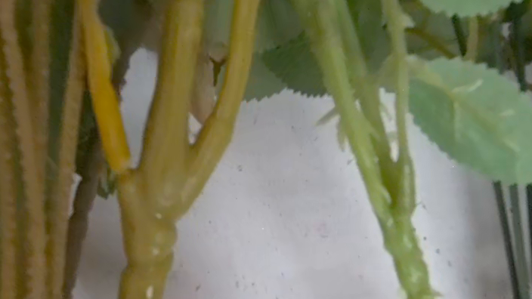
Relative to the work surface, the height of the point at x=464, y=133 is 56 mm.
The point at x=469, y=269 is 0 mm above the work surface.
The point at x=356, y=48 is 60 mm above the work surface.
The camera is 148 mm above the work surface.
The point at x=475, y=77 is 61 mm above the work surface.
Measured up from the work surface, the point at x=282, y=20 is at 56 mm.
